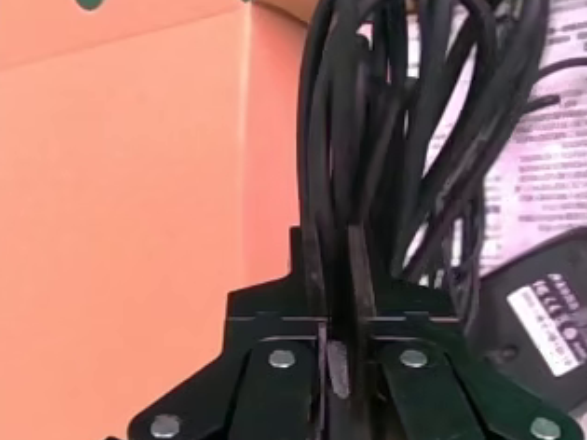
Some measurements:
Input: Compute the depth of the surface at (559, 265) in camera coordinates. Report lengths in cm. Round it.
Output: Roughly 27 centimeters.
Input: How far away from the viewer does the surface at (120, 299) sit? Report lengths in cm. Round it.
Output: That's 34 centimeters.
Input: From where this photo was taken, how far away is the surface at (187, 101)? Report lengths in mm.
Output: That's 320 millimeters.
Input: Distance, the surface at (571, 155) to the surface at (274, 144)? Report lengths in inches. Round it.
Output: It's about 4 inches.
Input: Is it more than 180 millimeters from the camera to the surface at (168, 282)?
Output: yep
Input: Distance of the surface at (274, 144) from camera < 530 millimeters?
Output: yep
